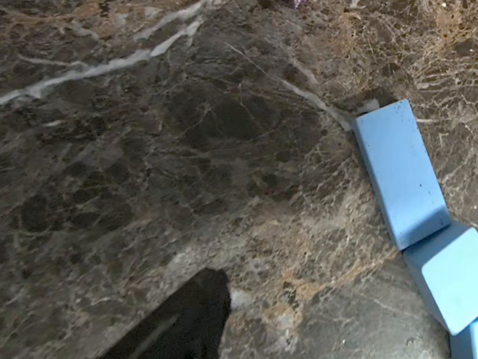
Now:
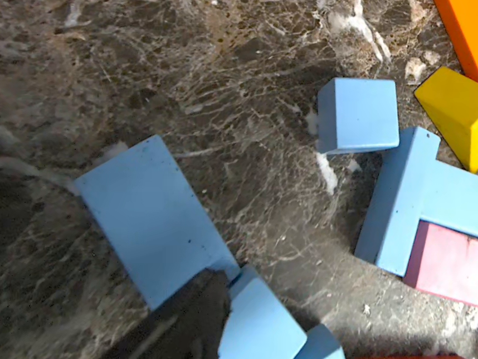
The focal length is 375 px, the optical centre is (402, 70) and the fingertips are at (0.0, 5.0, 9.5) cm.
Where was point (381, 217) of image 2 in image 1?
out of view
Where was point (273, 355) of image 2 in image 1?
out of view
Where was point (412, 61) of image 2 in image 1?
out of view
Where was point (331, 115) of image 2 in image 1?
out of view
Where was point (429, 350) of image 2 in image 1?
out of view
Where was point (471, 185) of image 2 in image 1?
out of view
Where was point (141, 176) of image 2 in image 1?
[396, 128]
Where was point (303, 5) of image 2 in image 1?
out of view
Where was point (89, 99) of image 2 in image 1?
[359, 63]
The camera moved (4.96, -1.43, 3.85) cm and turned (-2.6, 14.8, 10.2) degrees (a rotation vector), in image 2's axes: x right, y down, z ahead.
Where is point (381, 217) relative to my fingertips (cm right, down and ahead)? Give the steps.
In image 1: out of view, so can't triangulate
Estimated depth: about 16.9 cm
Right of the camera: about -1.0 cm
Down from the camera: about 6.2 cm
From the fingertips = (right, down, depth) - fingertips = (-1.0, 6.2, 16.9) - (0.0, 5.0, 9.5) = (-1.0, 1.2, 7.4) cm
Between the fingers? no
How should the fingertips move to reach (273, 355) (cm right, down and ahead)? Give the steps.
In image 1: out of view, so can't triangulate
Estimated depth: about 12.9 cm
Right of the camera: about -4.4 cm
Down from the camera: about 9.2 cm
From the fingertips = (right, down, depth) - fingertips = (-4.4, 9.2, 12.9) - (0.0, 5.0, 9.5) = (-4.4, 4.2, 3.4) cm
Between the fingers? no
